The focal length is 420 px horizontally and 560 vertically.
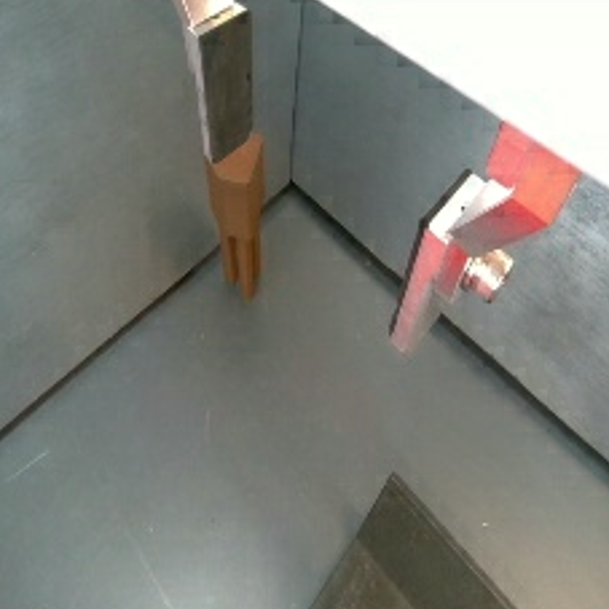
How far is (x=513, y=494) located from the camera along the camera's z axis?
28.8cm

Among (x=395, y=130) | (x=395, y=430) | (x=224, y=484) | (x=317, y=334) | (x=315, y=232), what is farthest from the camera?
(x=315, y=232)

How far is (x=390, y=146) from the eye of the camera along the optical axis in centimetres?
36.3

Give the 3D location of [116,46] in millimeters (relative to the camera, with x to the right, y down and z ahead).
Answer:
(-145, -149, 315)

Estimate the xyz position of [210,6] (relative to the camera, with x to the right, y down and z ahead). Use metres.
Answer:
(-0.030, -0.072, 0.134)

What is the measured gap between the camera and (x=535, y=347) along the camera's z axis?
0.31 m

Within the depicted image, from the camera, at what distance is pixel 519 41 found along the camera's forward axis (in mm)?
68

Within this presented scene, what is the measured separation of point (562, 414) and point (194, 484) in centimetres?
25.8

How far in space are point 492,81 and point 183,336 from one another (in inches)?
11.55

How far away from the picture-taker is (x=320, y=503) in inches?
10.94

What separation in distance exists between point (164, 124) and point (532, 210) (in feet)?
1.02

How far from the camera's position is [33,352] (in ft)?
0.95

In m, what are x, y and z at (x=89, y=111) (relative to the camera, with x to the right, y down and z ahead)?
(-0.161, -0.109, 0.305)

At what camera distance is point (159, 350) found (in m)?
0.33

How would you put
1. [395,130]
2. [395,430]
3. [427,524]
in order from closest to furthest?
[427,524] < [395,430] < [395,130]

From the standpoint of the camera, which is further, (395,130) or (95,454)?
(395,130)

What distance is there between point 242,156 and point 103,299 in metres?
0.14

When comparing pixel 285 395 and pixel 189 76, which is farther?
pixel 189 76

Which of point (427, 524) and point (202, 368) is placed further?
point (202, 368)

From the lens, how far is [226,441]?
0.29 m

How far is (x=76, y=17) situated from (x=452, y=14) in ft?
1.06

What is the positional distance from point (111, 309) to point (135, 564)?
0.14 meters

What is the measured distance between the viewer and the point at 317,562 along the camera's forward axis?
26.1 centimetres
